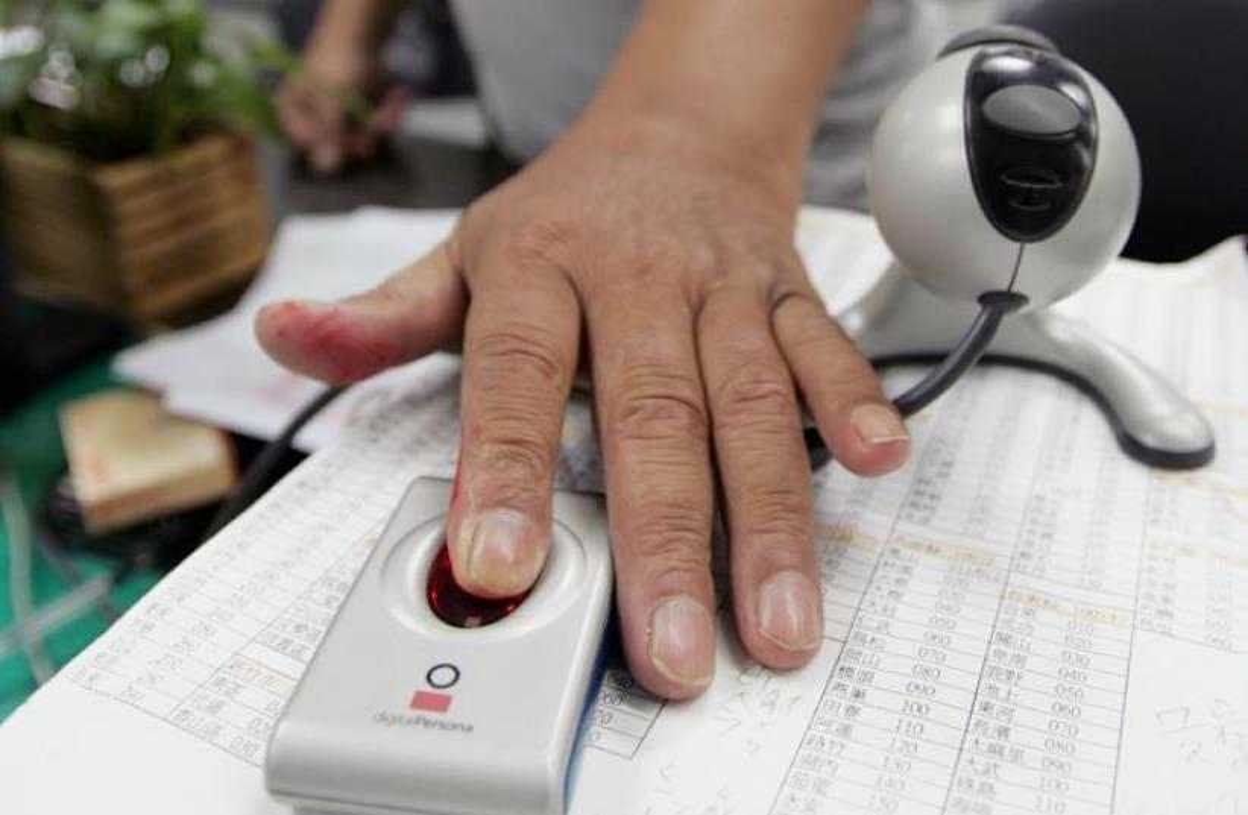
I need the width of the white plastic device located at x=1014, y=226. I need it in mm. Roughly 94mm.
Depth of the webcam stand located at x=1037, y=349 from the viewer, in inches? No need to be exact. The camera is 15in from the webcam stand located at x=1037, y=349.
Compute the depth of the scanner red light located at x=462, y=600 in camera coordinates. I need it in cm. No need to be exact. The depth is 29cm.
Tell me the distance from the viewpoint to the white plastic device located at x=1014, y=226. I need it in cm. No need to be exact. Roughly 32cm.
